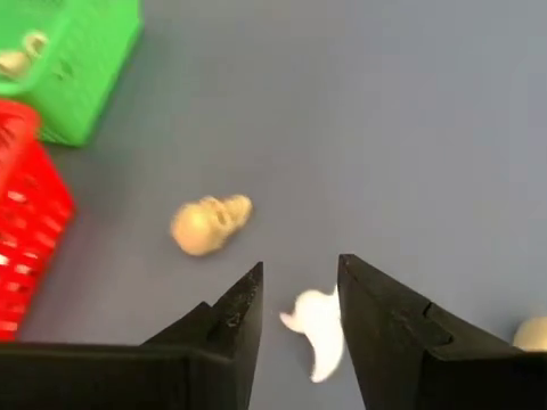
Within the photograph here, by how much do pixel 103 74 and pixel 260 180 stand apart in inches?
3.93

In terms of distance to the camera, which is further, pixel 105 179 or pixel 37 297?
pixel 105 179

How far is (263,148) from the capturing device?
189mm

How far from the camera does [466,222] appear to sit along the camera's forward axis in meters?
0.171

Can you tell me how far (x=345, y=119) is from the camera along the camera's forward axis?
0.195m

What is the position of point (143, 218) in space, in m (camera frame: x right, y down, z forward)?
(-0.063, 0.006, 0.175)

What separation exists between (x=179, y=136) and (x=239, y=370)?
5.93 inches

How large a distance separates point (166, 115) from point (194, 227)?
0.082 metres

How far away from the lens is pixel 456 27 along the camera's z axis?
8.58 inches

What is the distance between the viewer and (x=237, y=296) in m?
0.076

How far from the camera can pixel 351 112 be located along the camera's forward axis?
0.197 metres

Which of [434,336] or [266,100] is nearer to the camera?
[434,336]

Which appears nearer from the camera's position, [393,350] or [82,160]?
[393,350]

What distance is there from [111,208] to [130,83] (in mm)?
79

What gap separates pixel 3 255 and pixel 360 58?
19.7cm

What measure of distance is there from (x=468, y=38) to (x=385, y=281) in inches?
7.59

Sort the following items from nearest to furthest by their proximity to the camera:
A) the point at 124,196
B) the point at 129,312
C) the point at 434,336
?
the point at 434,336 → the point at 129,312 → the point at 124,196

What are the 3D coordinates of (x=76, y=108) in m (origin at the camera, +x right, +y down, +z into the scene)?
(-0.094, -0.046, 0.172)

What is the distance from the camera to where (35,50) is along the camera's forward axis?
19.7 cm

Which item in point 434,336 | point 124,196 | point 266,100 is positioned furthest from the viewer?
point 266,100

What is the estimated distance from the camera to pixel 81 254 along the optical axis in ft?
0.550

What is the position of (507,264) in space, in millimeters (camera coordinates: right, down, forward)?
(102, 26, 163)

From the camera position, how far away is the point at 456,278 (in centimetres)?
16.1
